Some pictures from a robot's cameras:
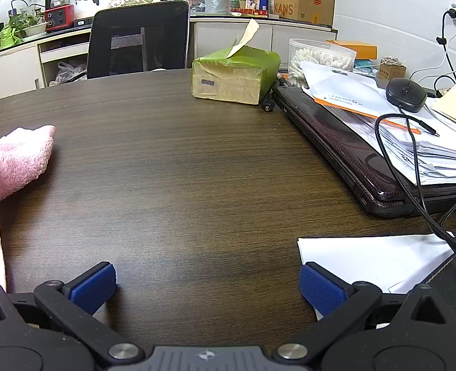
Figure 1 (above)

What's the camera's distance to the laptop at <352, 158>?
The laptop at <352, 158> appears at a camera distance of 8.3 inches.
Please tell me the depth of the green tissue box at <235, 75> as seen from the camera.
Along the camera's viewing axis, the green tissue box at <235, 75> is 13.7 inches out.
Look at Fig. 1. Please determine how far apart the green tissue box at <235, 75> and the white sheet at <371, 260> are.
The distance of the green tissue box at <235, 75> from the white sheet at <371, 260> is about 10.9 inches.
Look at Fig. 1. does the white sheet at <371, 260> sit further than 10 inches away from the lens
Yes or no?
no
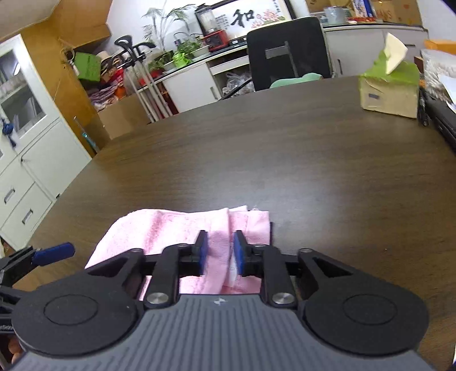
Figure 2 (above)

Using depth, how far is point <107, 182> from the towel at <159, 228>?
Taking depth into account, point <107, 182> and the towel at <159, 228> are 11.5 inches apart.
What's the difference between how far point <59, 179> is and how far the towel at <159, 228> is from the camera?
The difference in camera distance, point <59, 179> minus the towel at <159, 228>, is 33.8 inches.
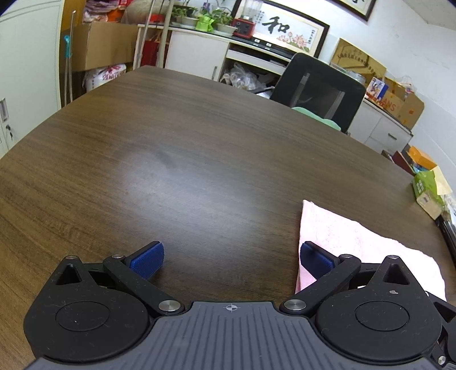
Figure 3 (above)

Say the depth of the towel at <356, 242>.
The camera is separated from the towel at <356, 242> by 8.7 inches.
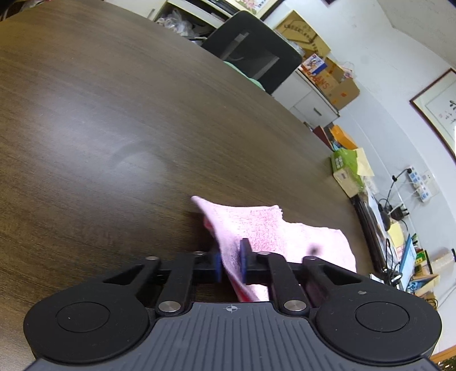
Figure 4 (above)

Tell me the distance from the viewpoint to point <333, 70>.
Measured from the camera, point <333, 70> is 59.1 inches away.
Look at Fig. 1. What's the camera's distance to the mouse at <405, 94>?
The mouse at <405, 94> is at a depth of 12.5 inches.
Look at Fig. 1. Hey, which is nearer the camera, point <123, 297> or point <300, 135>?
Between point <123, 297> and point <300, 135>, the one that comes first in depth is point <123, 297>.
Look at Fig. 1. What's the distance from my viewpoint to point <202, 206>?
The distance from the camera to point <202, 206> is 7.8 inches.
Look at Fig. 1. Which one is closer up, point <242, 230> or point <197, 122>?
Point <242, 230> and point <197, 122> differ in depth, and the closer of them is point <242, 230>.
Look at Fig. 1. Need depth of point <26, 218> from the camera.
The distance from the camera to point <26, 218> comes out to 6.9 inches.
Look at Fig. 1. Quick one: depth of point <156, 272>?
Judging by eye, point <156, 272> is 5.9 inches from the camera.
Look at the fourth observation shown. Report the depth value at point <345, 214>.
The depth of point <345, 214> is 17.2 inches.
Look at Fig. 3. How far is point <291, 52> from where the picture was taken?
Judging by eye, point <291, 52> is 59.7 inches from the camera.
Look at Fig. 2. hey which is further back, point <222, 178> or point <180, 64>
Between point <222, 178> and point <180, 64>, the object deeper in the scene is point <180, 64>.
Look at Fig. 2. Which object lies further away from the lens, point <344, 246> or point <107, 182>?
Measured from the camera, the farther of point <344, 246> and point <107, 182> is point <107, 182>.
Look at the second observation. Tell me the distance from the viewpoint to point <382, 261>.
Seen from the camera, point <382, 261> lies at a depth of 4.4 inches.
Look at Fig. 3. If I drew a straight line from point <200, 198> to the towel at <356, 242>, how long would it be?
Point <200, 198> and the towel at <356, 242> are 7.4 inches apart.
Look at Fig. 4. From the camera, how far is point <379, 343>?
From where the picture was taken, point <379, 343> is about 1.4 inches away.
